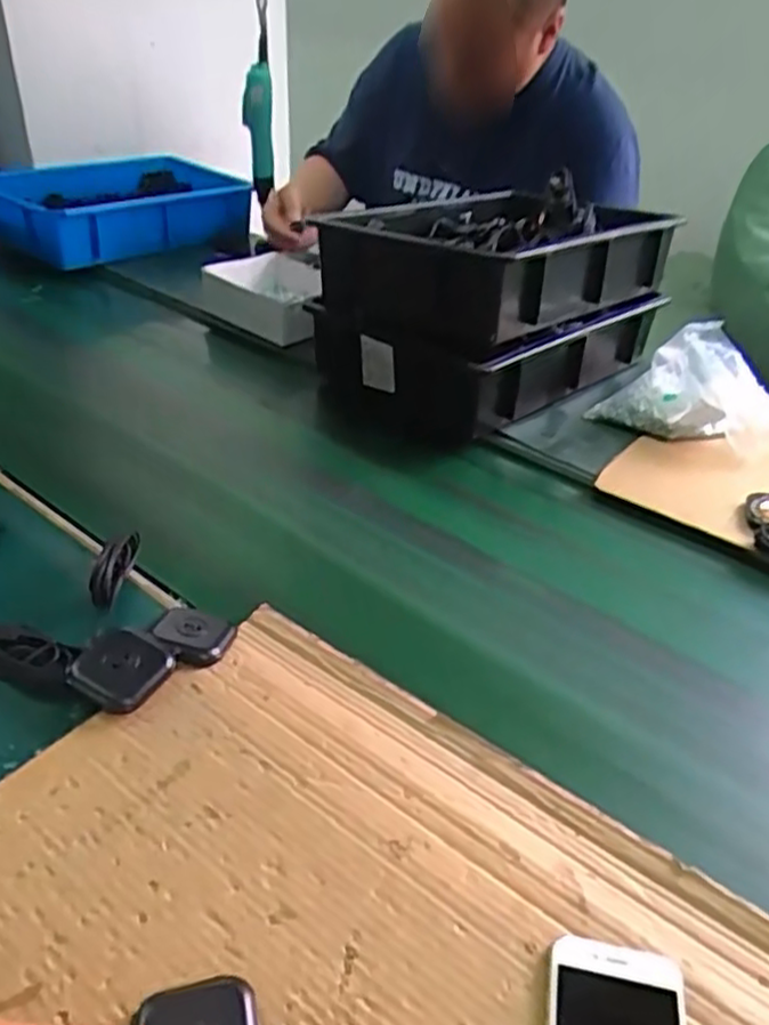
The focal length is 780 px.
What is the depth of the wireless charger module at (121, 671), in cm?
53.9
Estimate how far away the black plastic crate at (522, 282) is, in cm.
94.5
